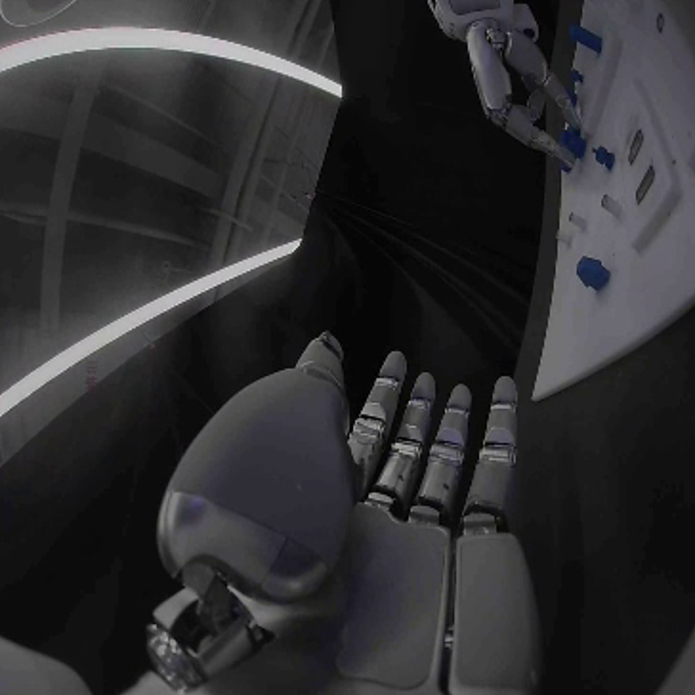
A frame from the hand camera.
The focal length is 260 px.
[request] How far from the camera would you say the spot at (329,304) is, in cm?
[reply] The camera is 114.9 cm from the spot at (329,304).
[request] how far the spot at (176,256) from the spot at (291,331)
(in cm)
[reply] About 161.3 cm.
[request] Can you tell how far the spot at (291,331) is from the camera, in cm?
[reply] 113.4 cm.
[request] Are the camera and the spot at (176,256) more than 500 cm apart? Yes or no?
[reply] no
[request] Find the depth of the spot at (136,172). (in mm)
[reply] Its depth is about 1370 mm.
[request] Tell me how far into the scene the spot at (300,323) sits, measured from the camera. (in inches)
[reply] Estimated at 45.2 in.
